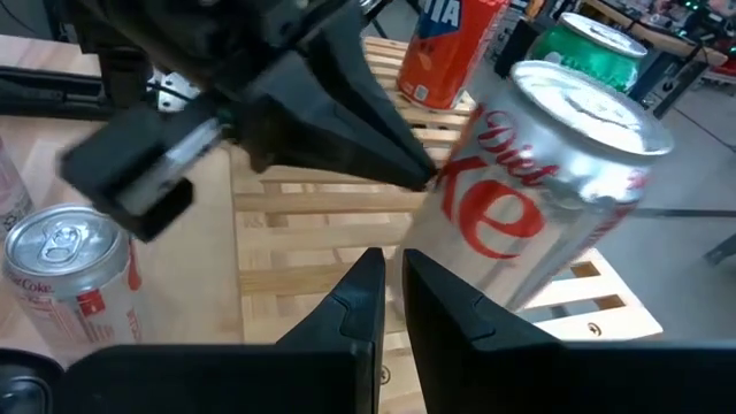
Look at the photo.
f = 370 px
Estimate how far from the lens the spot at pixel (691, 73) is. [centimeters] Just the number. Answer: 283.2
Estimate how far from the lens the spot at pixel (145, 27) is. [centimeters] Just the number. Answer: 15.0
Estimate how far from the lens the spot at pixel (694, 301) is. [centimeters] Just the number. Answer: 189.4
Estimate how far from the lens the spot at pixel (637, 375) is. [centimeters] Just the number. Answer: 3.5
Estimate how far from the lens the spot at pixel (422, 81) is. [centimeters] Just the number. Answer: 33.5
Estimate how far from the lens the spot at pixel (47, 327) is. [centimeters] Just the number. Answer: 22.6
